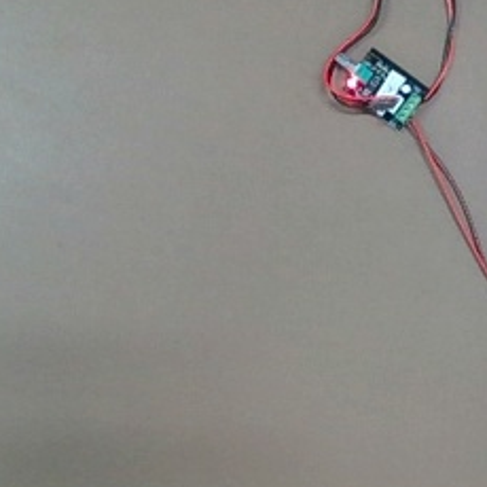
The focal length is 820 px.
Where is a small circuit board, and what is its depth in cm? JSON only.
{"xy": [392, 92], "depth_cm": 55.6}
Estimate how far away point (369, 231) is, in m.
0.577
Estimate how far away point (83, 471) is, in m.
0.592
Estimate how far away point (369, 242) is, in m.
0.577
